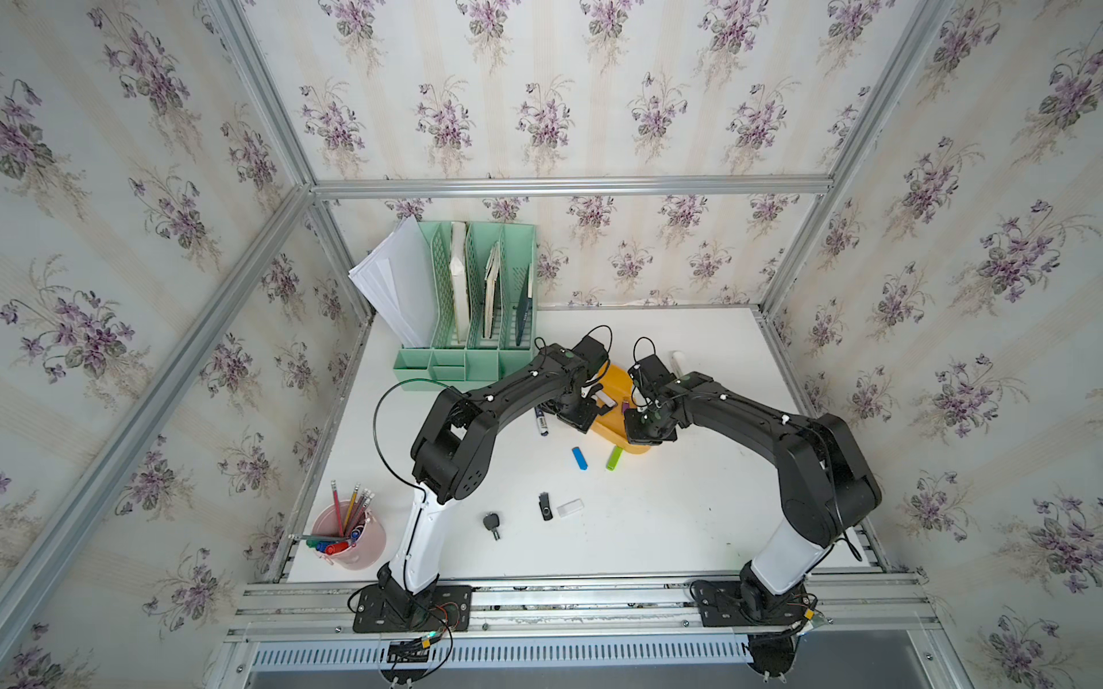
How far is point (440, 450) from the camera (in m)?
0.563
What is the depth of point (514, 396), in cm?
59.7
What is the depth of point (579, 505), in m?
0.864
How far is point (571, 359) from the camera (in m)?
0.707
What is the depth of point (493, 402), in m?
0.568
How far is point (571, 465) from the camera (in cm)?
92.9
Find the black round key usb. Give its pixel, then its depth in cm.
(490, 522), 81.5 cm
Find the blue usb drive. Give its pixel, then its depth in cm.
(577, 451), 94.5 cm
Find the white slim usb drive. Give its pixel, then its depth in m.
(604, 498), 0.882 m
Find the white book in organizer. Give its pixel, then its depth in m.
(462, 327), 1.075 m
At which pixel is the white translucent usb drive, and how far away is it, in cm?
(572, 506), 86.7 cm
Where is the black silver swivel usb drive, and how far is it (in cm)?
(544, 499), 87.3 cm
